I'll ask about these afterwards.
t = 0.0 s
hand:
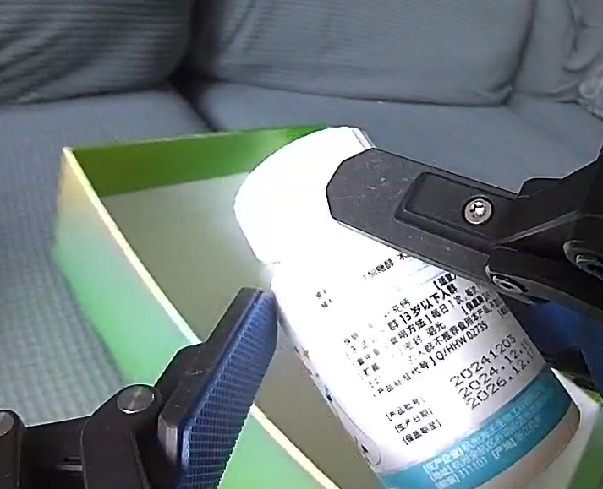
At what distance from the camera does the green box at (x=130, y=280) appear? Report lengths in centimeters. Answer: 20.0 centimeters
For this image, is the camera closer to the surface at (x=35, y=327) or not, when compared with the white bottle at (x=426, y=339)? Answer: no
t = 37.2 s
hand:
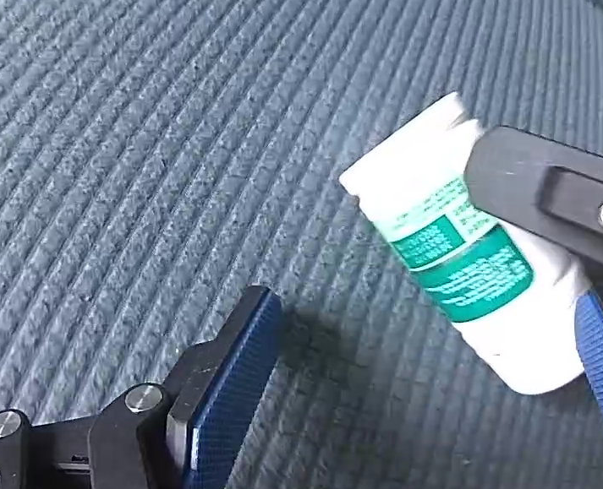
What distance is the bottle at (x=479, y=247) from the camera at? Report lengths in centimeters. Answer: 12.6 centimeters
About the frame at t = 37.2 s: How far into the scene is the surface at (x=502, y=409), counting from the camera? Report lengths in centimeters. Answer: 15.4 centimeters
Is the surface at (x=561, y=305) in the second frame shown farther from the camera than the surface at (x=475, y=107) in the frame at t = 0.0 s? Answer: no
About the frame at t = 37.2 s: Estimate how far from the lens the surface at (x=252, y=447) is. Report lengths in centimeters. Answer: 12.9 centimeters
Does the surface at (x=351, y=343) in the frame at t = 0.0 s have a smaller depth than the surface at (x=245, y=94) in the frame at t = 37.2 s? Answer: yes
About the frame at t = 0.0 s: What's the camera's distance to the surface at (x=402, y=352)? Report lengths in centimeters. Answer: 10.1 centimeters
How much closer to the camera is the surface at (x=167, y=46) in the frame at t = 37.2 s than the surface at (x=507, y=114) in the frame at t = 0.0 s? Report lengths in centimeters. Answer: 73.2 centimeters
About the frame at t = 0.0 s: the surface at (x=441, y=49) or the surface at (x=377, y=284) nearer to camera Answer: the surface at (x=377, y=284)
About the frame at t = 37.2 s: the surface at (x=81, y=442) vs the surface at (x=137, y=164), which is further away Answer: the surface at (x=137, y=164)
